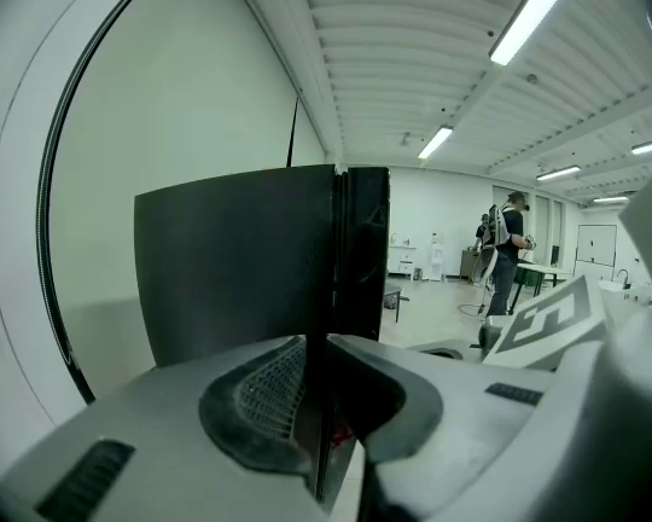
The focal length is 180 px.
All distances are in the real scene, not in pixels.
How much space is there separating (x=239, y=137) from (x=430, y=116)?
9.796 ft

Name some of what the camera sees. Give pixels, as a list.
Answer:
- person (513, 248)

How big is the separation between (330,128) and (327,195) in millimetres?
3161

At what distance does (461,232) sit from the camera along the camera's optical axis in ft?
13.182

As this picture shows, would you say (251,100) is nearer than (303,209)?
No

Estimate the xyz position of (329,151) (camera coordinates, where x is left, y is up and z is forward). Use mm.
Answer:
(-71, 2192, 3287)

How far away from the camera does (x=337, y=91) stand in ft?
6.200

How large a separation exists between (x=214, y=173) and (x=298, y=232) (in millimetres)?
950

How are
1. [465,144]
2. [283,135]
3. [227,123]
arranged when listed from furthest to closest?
1. [465,144]
2. [283,135]
3. [227,123]

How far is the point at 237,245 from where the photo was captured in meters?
0.174

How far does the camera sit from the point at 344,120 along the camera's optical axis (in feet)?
8.597

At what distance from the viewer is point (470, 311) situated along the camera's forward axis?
230.3 centimetres

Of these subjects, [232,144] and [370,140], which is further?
[370,140]

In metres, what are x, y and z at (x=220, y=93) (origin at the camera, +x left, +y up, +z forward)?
(0.556, 0.874, 0.648)

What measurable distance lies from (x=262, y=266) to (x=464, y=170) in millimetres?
5517

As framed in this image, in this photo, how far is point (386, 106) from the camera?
7.057ft

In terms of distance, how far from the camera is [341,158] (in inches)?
153.45

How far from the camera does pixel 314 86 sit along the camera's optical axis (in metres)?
1.517
